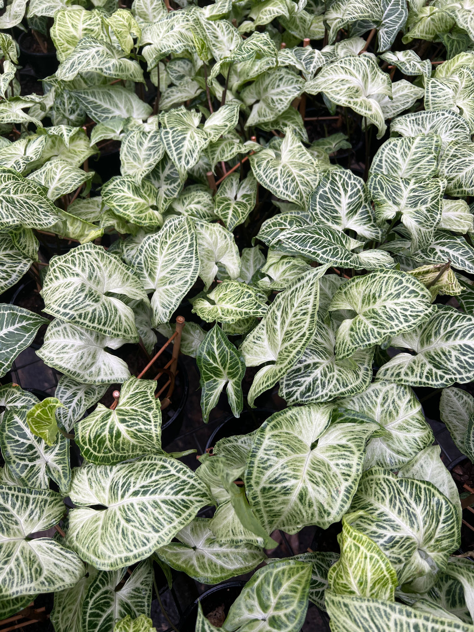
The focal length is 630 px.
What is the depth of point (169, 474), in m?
0.528
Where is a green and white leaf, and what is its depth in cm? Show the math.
Position in the image: (131, 509)
Edge pixels: (66, 538), (198, 478)
Size in pixels = √((198 − 66)² + (538 − 478)²) = 145 px
True size ≈ 11.9 cm
Distance from the camera = focal length × true size ÷ size in pixels = 630 × 11.9 ÷ 145 = 51.7 cm
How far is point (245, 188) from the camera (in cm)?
74.1
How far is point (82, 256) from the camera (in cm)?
57.6
